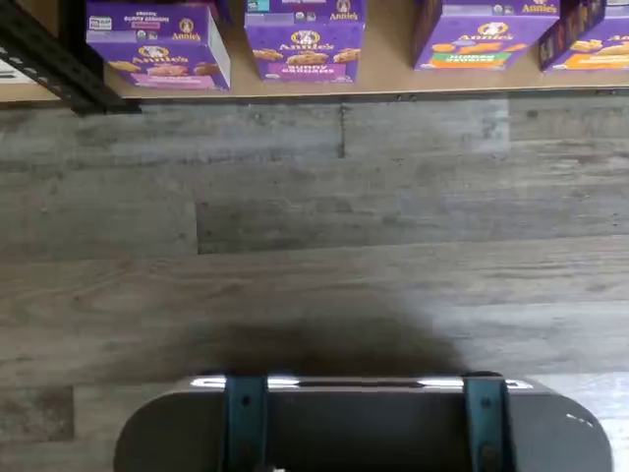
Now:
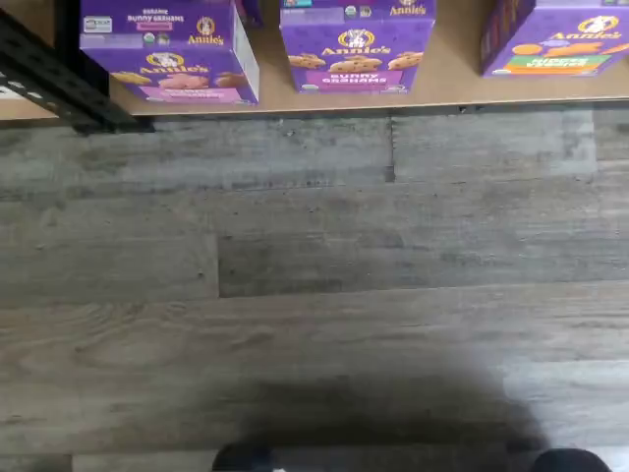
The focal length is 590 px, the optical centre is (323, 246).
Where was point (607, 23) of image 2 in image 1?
[500, 27]
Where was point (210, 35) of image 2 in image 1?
[190, 33]
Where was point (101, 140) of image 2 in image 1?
[95, 119]
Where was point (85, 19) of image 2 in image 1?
[90, 18]
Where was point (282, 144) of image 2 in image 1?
[250, 124]
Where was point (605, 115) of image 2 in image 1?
[518, 103]
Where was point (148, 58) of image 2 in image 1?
[140, 50]
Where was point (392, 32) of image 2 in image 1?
[333, 33]
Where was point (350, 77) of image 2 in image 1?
[304, 68]
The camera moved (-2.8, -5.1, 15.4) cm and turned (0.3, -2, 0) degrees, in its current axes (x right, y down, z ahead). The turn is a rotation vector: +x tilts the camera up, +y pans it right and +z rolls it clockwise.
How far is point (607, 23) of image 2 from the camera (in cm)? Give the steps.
In image 1: (500, 27)
Lens distortion: small
Corrected for the turn = (500, 27) rotated by (-0.3, 2, 0) degrees = (522, 28)
Parallax in x = 522 − 607 = -85 px
Pixels from centre = 522 − 323 = 199 px
Depth = (focal length × move right − pixels from centre × move ahead) ÷ parallax = (590 × (-2.8) − 199 × 15.4) ÷ (-85) = (-1652 − 3064.6) ÷ (-85) = -4716.6 ÷ (-85) = 55.5 cm
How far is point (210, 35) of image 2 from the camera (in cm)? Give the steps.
In image 1: (190, 33)
Lens distortion: small
Corrected for the turn = (190, 33) rotated by (-0.3, 2, 0) degrees = (212, 38)
Parallax in y = 38 − 35 = 3 px, too small to triangulate
Depth ≈ 52.9 cm
